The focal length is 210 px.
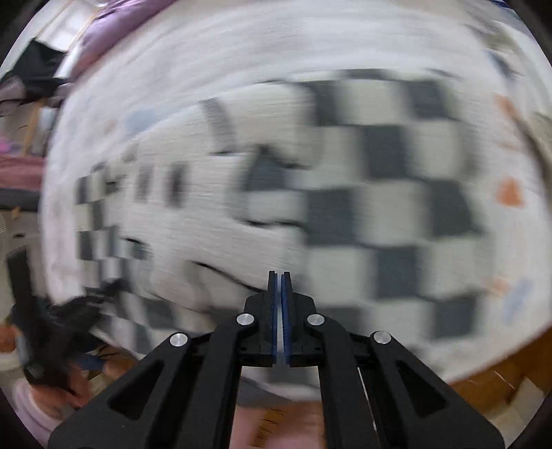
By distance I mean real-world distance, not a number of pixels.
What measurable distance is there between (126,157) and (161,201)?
0.134 metres

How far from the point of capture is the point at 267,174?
0.674 ft

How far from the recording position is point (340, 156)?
0.187 meters

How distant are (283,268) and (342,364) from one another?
0.148m

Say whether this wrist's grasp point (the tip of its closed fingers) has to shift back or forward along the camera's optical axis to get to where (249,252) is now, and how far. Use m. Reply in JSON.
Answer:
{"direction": "forward", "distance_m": 0.079}

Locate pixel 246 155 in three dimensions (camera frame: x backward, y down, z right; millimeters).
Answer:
(-212, -72, -30)

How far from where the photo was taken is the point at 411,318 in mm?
166

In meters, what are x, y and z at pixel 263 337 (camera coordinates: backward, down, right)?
(-0.073, 0.043, -0.005)

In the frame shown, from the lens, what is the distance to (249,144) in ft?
0.691

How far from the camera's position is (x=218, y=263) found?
21.6cm

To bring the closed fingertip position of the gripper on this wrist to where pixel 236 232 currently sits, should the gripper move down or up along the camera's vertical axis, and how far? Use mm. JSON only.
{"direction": "up", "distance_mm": 30}

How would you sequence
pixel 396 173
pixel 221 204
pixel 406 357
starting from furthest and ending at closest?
pixel 221 204
pixel 396 173
pixel 406 357

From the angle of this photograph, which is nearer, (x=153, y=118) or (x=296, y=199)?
(x=296, y=199)

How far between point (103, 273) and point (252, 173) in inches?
13.06

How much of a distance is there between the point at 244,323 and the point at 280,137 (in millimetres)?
180

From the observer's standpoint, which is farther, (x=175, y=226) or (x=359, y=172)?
(x=175, y=226)

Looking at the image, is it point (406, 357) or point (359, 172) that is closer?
point (406, 357)

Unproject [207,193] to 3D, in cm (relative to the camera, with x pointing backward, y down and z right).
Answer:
(-22.1, -3.4, -7.3)

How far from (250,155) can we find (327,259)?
0.420 ft

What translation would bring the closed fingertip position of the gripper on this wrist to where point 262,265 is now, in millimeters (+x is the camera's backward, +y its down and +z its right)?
(-75, 2, -14)

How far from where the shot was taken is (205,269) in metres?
0.220

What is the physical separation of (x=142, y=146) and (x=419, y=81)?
15.02 inches

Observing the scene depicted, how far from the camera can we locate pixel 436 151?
161mm

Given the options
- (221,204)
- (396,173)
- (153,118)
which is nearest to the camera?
(396,173)

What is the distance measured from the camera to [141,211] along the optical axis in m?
0.250

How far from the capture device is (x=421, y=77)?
162mm

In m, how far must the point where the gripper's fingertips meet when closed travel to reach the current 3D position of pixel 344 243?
0.086
